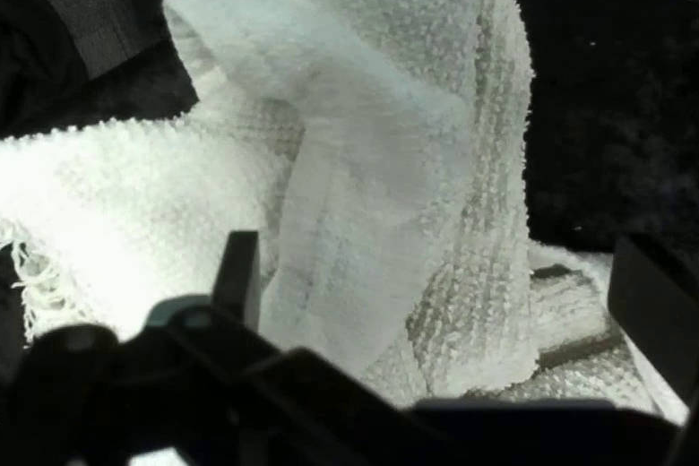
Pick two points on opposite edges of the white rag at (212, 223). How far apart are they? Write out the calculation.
True size ~ 19.3 cm
Endpoints: (21, 277), (523, 138)
Apparent size = sqrt((523 - 21)**2 + (277 - 138)**2) = 521 px
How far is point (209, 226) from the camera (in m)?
0.211
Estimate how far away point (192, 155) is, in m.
0.214
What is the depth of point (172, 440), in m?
0.114
